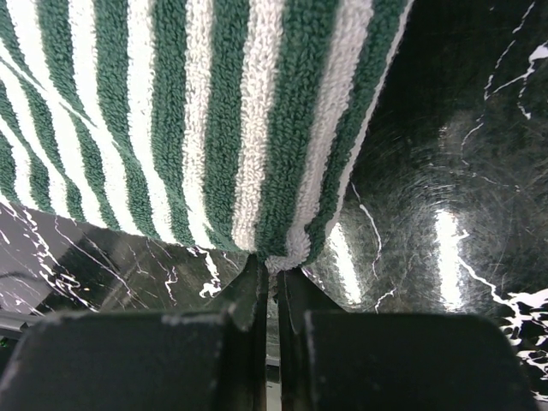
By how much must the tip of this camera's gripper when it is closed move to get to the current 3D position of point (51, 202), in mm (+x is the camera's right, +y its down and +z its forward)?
(-102, -22, 4)

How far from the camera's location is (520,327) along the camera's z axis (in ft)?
0.470

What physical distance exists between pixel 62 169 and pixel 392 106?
0.130 meters

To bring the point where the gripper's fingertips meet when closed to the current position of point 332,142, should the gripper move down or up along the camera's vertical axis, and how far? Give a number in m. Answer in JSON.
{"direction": "up", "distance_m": 0.038}

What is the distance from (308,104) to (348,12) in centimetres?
2.2

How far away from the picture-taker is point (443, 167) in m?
0.107

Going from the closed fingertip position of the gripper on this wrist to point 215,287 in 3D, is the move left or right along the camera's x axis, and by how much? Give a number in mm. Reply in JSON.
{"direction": "left", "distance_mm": 36}

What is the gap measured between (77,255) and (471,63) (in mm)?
255

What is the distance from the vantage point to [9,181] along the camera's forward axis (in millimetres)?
151

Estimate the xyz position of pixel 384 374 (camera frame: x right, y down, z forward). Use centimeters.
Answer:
(1.0, 1.5, 3.0)

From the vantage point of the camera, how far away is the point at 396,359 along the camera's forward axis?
0.031m

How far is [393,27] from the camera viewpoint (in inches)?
3.04

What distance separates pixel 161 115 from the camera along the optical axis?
9.9cm

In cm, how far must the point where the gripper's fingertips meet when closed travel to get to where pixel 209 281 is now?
6.9

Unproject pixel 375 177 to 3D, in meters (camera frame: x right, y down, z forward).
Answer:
(0.034, -0.011, 0.118)

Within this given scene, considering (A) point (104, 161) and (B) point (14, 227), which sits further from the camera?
(B) point (14, 227)

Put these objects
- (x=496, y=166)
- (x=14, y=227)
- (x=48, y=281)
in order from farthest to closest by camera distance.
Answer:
(x=48, y=281), (x=14, y=227), (x=496, y=166)

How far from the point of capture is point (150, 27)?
8.6 cm

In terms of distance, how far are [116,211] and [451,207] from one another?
0.132 meters

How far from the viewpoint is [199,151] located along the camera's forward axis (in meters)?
0.102

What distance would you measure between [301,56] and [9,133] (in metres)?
0.129

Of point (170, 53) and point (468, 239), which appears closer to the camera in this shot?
point (170, 53)

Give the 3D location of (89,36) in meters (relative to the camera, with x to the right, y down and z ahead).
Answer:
(-0.052, -0.047, 0.091)

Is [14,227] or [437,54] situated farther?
[14,227]

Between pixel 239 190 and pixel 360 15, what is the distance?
5.8 centimetres

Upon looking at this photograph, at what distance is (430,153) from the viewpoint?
0.346 ft

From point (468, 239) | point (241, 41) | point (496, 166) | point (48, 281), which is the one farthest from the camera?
point (48, 281)
